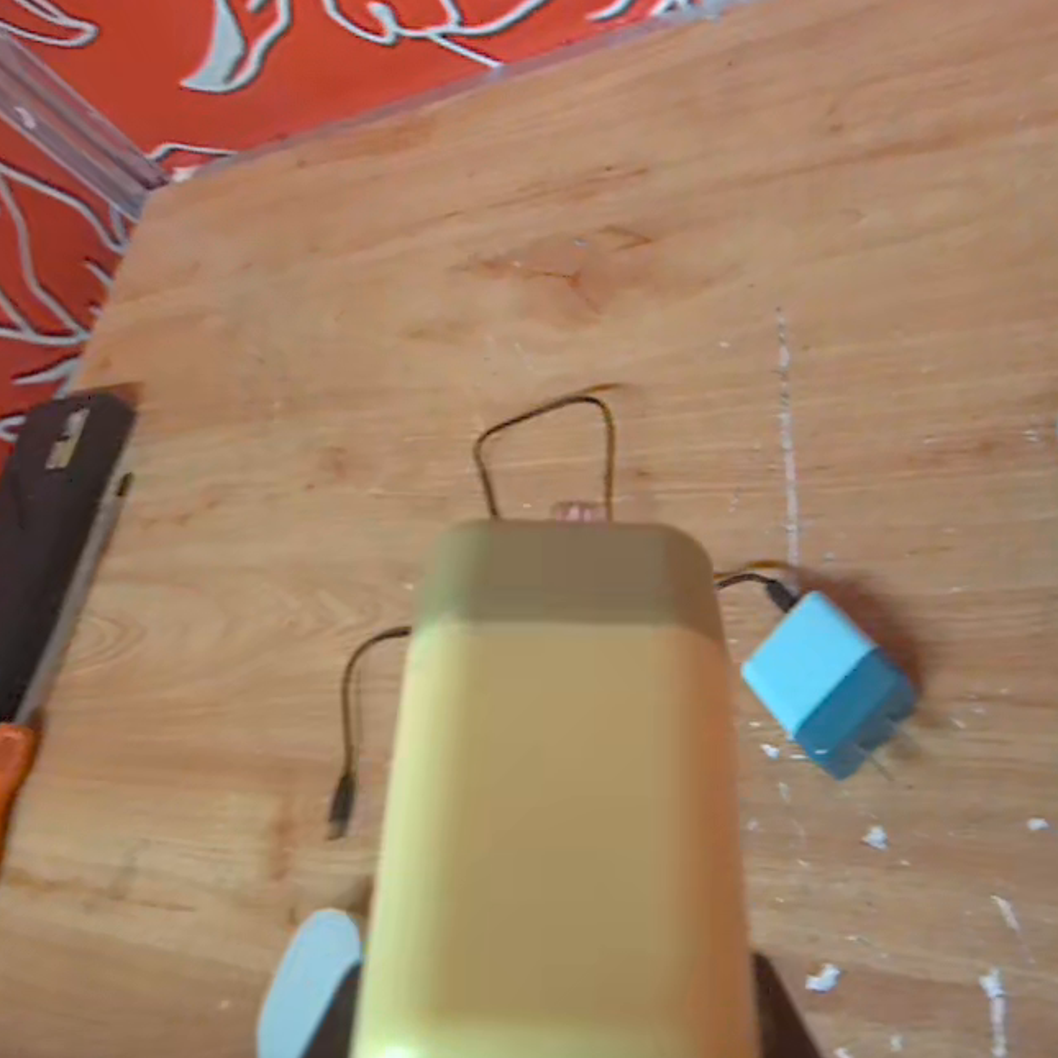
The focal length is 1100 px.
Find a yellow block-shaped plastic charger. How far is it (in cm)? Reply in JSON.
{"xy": [556, 1021], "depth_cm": 6.9}
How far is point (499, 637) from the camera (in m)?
0.086
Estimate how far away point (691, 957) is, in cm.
7.1
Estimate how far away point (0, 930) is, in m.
0.566
